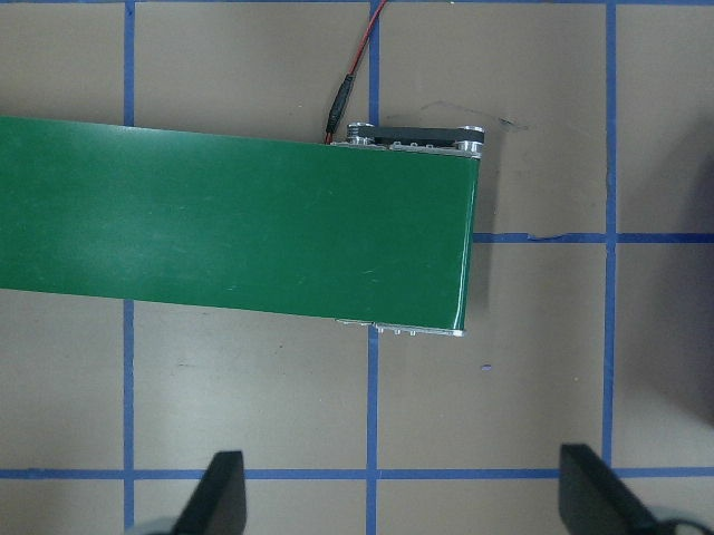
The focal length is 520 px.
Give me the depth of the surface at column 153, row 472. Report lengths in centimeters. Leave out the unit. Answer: 51.9
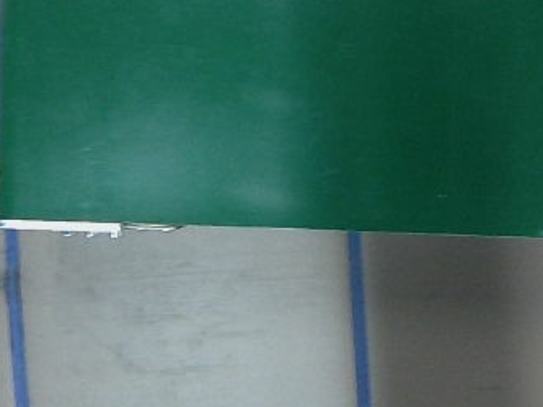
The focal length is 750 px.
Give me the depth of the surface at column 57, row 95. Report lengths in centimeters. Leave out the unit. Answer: 46.1
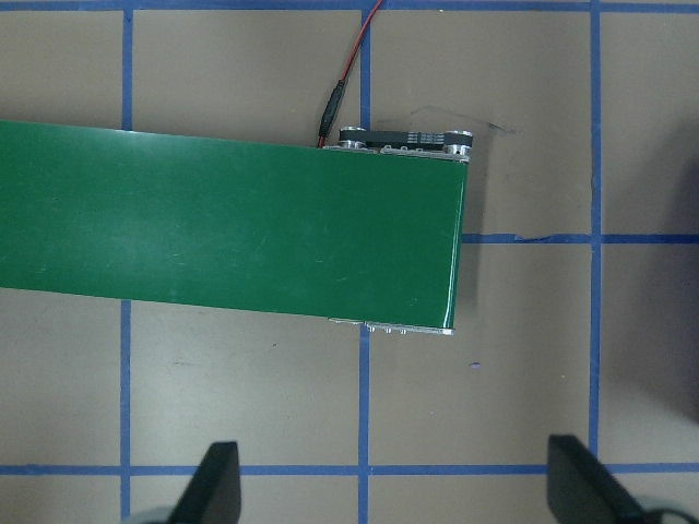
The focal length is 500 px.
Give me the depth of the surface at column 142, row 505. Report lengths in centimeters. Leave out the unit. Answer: 51.9
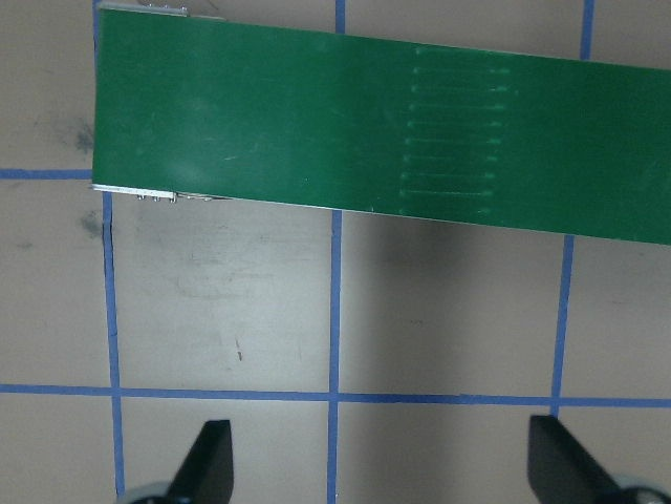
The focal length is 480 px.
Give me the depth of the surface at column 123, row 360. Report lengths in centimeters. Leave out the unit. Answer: 53.1
